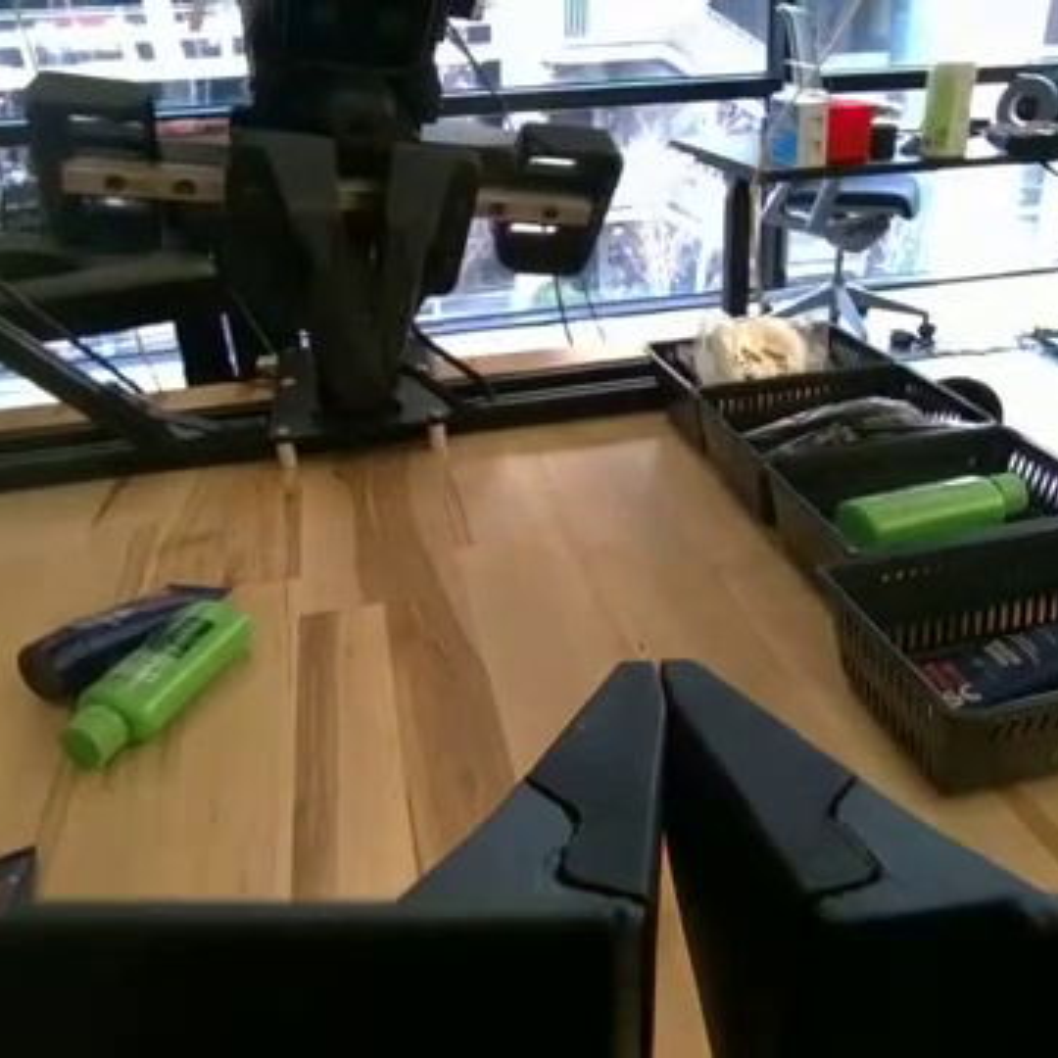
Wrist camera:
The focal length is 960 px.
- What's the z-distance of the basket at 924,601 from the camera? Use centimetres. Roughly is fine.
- Roughly 44 cm.
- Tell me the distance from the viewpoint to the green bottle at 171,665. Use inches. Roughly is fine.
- Maybe 17 in.
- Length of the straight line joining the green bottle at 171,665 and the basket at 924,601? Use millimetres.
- My estimate is 340 mm.
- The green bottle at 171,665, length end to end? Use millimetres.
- About 97 mm.
